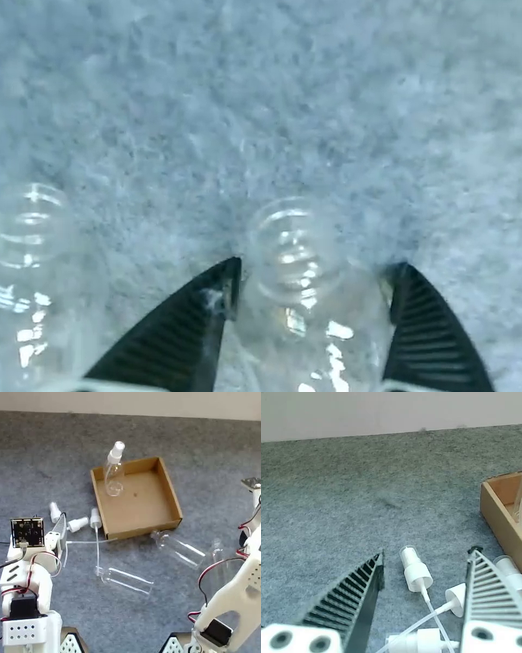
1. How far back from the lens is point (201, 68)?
9.8 cm
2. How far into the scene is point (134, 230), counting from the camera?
12.6 cm
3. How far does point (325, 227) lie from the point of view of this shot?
11.3 cm
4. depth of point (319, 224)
11.3 cm
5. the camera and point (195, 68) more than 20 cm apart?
Nope
